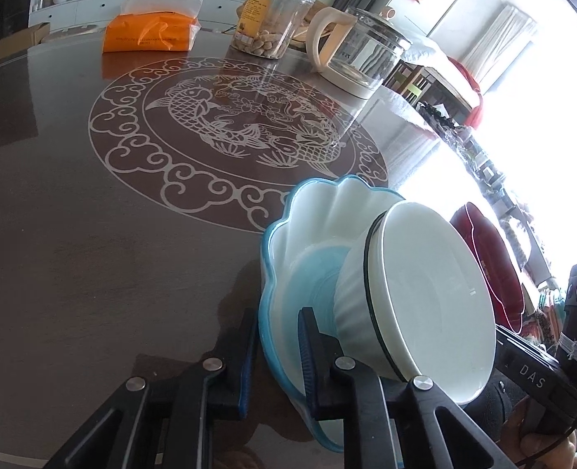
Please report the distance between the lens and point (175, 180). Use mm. It's 170 mm away.
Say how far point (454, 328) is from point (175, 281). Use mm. About 175 mm.
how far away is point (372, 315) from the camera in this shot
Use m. Around 0.087 m.
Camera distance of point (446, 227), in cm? It's about 14.2 cm away.
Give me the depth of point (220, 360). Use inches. Close to 3.0 in.
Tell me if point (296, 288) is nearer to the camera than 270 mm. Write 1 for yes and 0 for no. 1
